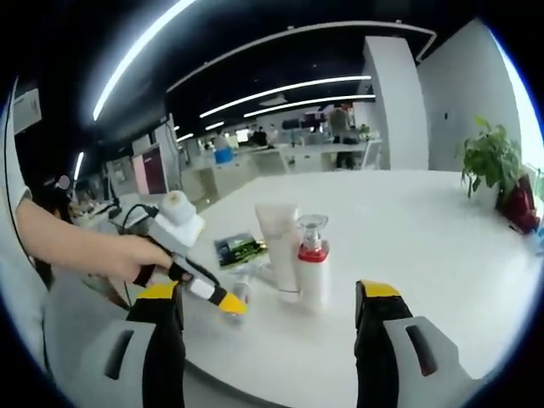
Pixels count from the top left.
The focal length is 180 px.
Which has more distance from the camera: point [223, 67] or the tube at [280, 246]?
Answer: Point [223, 67].
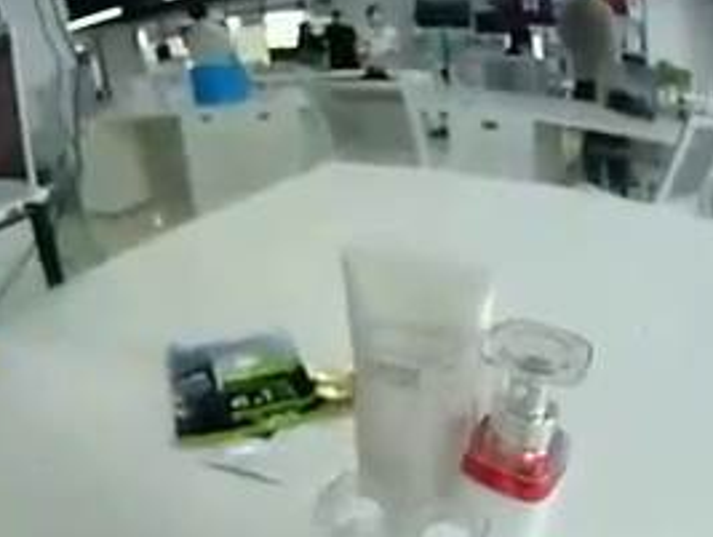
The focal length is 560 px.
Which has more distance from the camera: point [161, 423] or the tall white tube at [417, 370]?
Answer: Point [161, 423].
